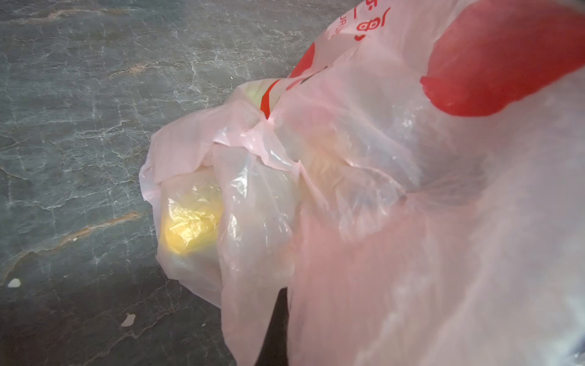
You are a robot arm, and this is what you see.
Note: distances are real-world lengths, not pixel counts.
Point (135, 32) and point (89, 301) are 0.29 meters apart.
Point (115, 226) and point (75, 228) are 0.03 meters apart.
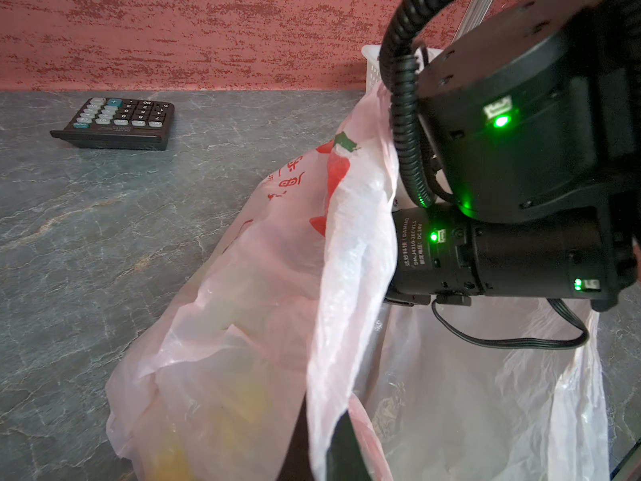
Point (114, 358) and point (564, 97) are 0.33 meters apart.
Point (579, 73) and point (291, 81) are 0.61 meters apart.
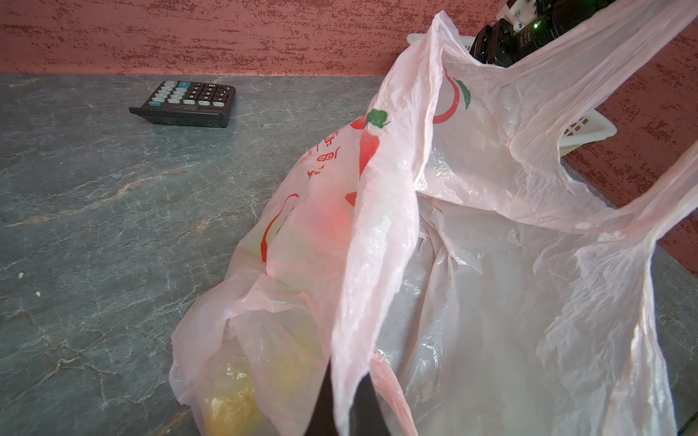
Point (58, 64) and point (308, 62) are 0.44 meters apart.
Point (147, 48) and point (336, 402) are 0.63 meters apart.
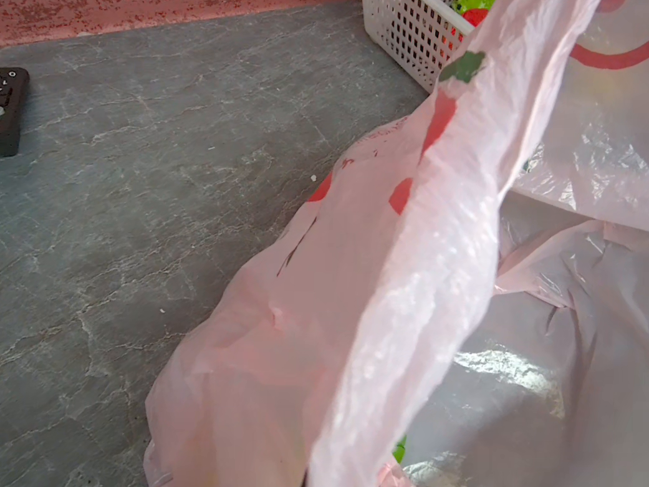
Point (513, 164) and point (205, 157) are 0.33 meters apart.
Point (290, 103) and point (93, 234) are 0.23 meters apart.
